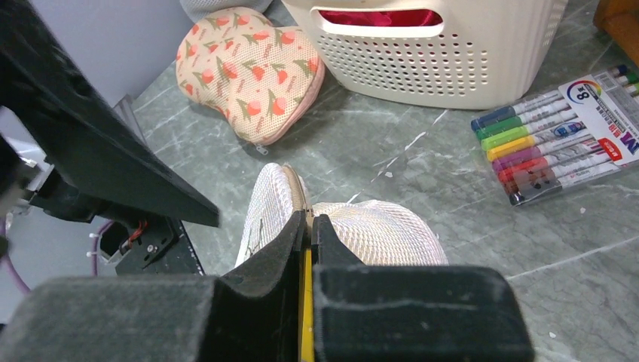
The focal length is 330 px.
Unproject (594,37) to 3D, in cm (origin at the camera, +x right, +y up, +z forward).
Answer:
(27.6, 14.6, 33.2)

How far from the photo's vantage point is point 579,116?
298 mm

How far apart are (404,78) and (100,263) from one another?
52.0 cm

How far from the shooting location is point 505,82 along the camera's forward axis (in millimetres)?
296

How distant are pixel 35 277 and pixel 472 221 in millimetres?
702

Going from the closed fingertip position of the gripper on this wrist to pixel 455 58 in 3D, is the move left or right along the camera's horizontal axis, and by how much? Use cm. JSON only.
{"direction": "right", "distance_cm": 11.8}

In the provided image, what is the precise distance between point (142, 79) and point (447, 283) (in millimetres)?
777

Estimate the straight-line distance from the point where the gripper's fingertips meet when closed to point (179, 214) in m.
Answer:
0.068

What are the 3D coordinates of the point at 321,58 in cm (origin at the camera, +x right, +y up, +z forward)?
(-0.5, 14.2, 38.4)

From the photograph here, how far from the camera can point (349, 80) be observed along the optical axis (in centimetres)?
39.5

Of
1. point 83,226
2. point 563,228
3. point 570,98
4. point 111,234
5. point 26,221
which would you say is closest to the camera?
point 563,228

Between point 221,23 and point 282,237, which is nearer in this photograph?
point 282,237

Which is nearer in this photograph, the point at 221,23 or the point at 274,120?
the point at 274,120

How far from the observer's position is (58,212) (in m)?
0.378

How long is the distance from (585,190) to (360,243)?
23.4 cm

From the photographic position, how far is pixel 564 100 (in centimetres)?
30.9

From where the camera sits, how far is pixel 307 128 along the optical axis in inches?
17.39

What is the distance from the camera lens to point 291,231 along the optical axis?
117 millimetres

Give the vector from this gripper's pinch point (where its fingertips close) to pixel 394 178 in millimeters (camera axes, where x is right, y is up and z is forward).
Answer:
(82, 20, 214)

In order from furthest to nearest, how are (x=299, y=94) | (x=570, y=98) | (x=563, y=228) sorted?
(x=299, y=94)
(x=570, y=98)
(x=563, y=228)

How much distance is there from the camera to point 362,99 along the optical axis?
16.63 inches

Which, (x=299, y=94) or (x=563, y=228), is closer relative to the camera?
(x=563, y=228)

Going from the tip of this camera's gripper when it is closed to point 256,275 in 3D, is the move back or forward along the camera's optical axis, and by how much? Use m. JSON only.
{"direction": "back", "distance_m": 0.070}

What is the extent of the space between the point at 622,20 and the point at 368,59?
0.238 m

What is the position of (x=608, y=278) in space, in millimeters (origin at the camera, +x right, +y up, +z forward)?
(225, -79, 257)

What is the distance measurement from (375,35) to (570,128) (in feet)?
0.650

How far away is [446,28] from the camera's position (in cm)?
24.6
